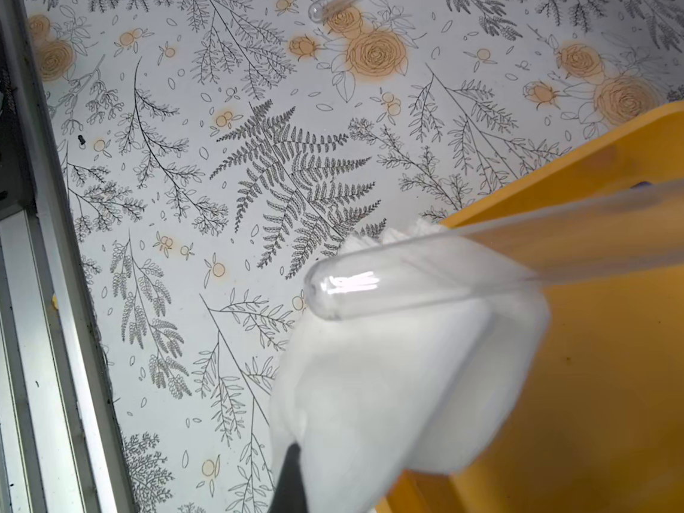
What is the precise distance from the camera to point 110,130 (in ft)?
0.942

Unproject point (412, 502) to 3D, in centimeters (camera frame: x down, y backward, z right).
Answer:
(11.5, -21.3, 3.4)

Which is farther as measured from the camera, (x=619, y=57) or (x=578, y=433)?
(x=619, y=57)

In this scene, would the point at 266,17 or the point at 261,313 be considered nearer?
the point at 261,313

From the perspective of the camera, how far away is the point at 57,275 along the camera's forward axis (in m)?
0.260

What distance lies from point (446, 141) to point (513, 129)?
0.045 m

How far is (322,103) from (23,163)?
226 millimetres

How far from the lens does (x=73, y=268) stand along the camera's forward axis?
26.2 centimetres

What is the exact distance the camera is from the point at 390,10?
1.013 feet

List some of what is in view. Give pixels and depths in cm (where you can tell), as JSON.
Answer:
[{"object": "cloth", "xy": [382, 370]}, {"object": "tube", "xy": [600, 239]}, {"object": "table", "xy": [195, 152], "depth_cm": 27.9}]

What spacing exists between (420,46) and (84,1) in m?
0.289

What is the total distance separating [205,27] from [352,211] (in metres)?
0.192

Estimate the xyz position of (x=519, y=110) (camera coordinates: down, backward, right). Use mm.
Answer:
(-94, -282, 120)

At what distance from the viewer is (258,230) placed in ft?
0.864

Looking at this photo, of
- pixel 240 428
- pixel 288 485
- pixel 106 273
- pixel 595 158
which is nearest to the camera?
pixel 288 485

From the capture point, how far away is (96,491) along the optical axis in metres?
0.228

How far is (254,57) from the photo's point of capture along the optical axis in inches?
11.84

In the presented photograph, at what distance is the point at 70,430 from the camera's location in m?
0.235
